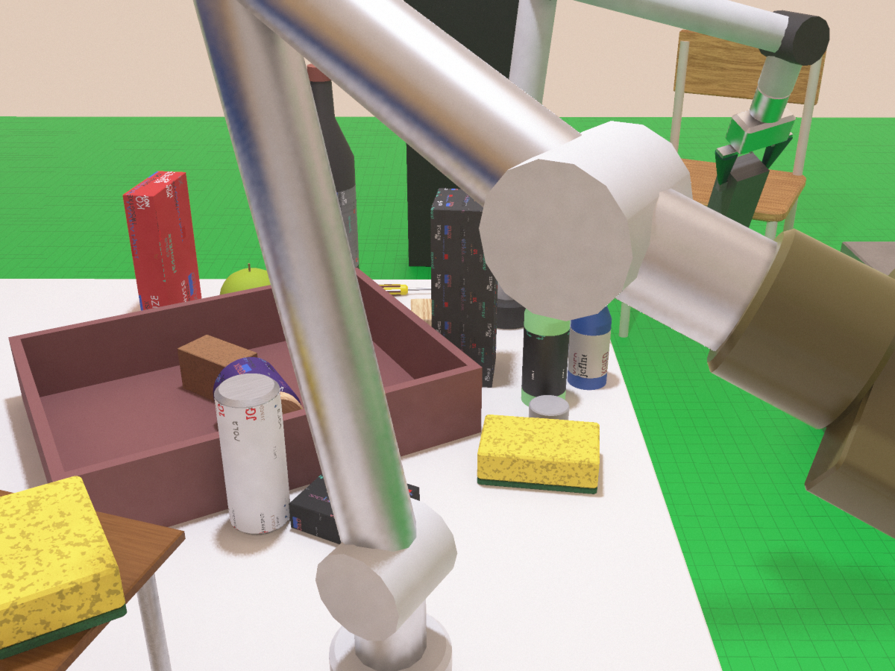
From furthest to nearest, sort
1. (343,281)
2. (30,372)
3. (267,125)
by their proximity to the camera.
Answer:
1. (30,372)
2. (343,281)
3. (267,125)

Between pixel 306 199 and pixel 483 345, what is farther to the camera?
pixel 483 345

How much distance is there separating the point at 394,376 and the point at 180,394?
0.234m

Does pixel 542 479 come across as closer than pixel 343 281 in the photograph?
No

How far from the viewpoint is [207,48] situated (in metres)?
0.499

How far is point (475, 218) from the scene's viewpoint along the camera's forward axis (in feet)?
3.127

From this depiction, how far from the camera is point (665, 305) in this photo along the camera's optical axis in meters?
0.364

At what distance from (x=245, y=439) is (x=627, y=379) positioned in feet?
6.482

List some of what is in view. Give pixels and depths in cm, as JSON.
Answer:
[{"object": "box", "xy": [162, 240], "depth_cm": 112.3}, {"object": "sponge", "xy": [539, 454], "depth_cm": 85.5}]

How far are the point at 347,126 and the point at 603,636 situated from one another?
482.4 cm

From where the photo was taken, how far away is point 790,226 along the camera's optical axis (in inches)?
113.04

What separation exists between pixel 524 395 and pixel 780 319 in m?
0.664

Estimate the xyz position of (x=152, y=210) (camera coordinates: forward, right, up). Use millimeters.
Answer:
(1098, -346, 146)

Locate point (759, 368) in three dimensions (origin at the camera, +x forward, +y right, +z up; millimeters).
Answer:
(352, 117, -12)

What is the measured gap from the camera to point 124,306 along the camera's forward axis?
1.236 m

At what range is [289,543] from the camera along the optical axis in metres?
0.796

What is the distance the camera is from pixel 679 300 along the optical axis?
0.360m

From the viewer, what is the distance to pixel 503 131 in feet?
1.246
